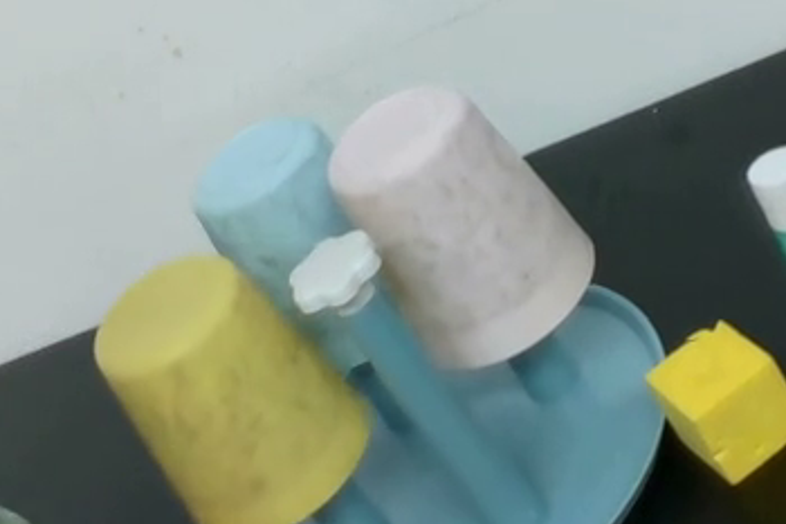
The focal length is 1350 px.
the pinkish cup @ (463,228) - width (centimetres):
6
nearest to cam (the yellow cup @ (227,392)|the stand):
yellow cup
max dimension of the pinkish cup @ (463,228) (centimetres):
9
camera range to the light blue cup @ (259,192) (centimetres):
42
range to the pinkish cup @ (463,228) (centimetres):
40
